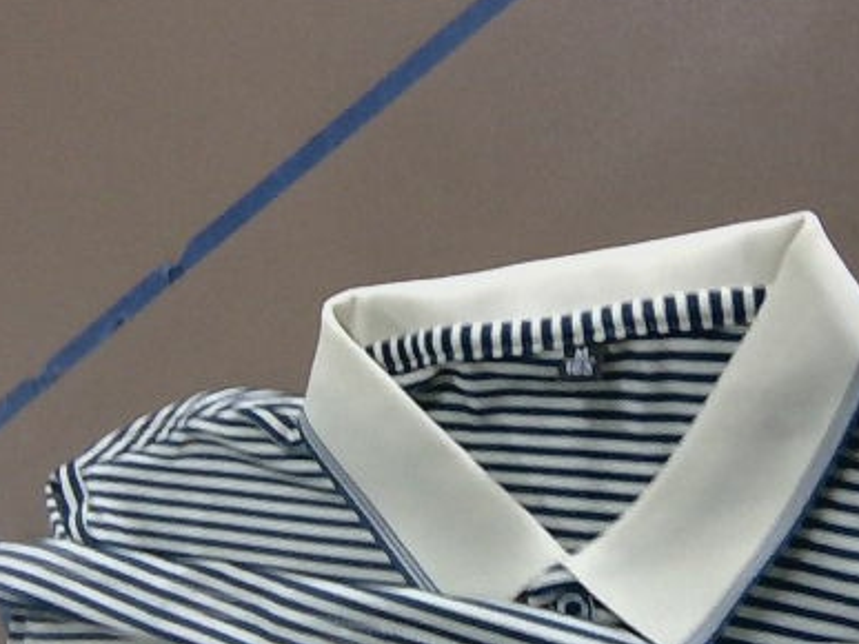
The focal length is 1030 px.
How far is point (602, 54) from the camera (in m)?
0.340
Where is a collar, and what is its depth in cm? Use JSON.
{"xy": [682, 554], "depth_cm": 29.9}
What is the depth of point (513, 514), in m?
0.323
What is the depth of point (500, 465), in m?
0.328
